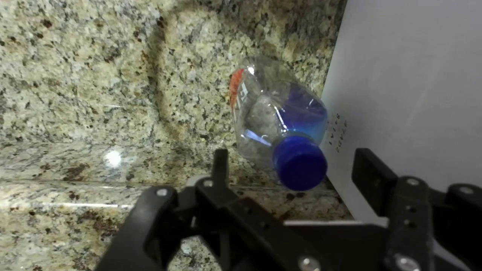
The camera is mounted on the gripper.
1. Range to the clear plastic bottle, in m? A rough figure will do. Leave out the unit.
0.18
